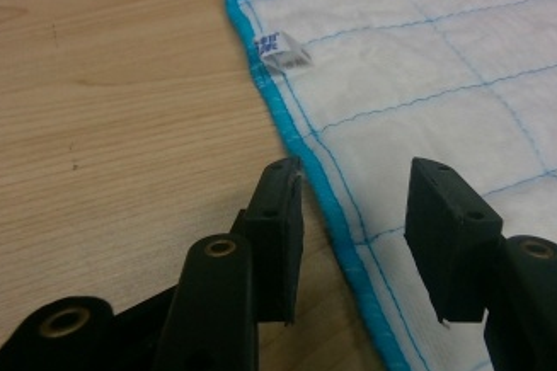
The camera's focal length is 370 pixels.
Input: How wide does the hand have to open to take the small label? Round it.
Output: Best guess: 2 centimetres.
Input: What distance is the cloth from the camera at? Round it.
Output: Maybe 17 centimetres.
